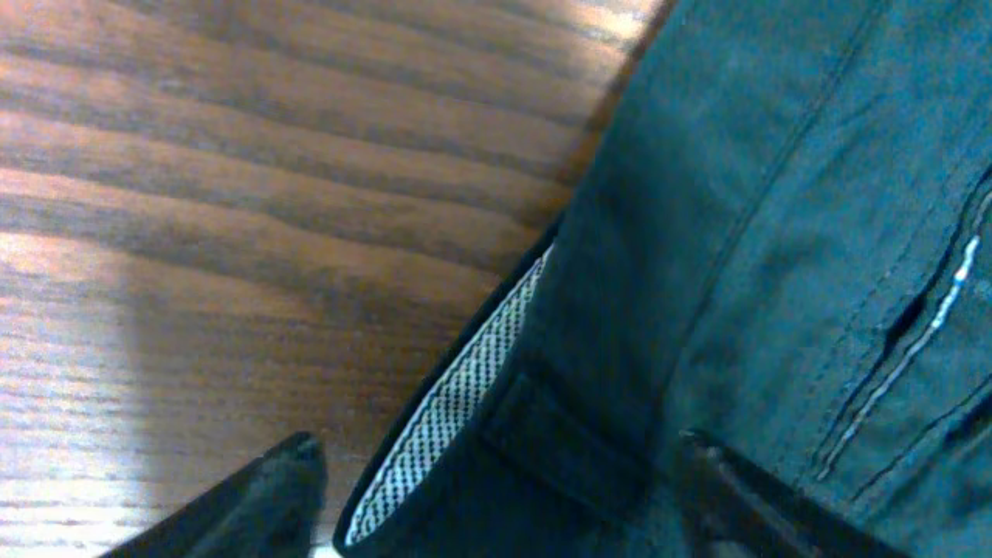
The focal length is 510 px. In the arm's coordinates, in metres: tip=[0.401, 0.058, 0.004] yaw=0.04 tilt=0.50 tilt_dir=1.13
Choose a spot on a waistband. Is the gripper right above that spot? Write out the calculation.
Waistband: pixel (450, 419)
Spot straight below the gripper: (485, 443)
Offset right in the picture ≈ -0.007 m
Offset up in the picture ≈ 0.005 m
Picture right, in the arm's axes = (cos(yaw), sin(yaw)) = (cos(0.04), sin(0.04)) = (0.999, 0.040)
Picture up, in the arm's axes = (-sin(yaw), cos(yaw)) = (-0.040, 0.999)
Move = offset right · picture right + offset up · picture up = -0.007 · (0.999, 0.040) + 0.005 · (-0.040, 0.999) = (-0.007, 0.005) m
New position = tip + move = (0.401, 0.058) + (-0.007, 0.005) = (0.394, 0.063) m
Length of the move = √((-0.007)² + 0.005²) = 0.009 m
Lined up (within 0.02 m)? 0.009 < 0.02, so yes
